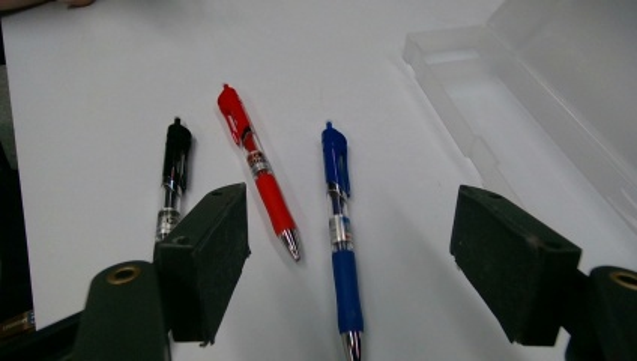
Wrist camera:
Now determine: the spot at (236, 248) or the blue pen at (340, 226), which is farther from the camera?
The blue pen at (340, 226), I'd say.
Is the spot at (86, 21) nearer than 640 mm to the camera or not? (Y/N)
Y
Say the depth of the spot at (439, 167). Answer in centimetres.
Around 21.1 cm.
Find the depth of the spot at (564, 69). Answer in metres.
The spot at (564, 69) sits about 0.224 m away.
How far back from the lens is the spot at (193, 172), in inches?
I'd estimate 8.1 in.
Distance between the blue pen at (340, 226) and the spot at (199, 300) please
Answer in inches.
Straight line: 4.4 in.
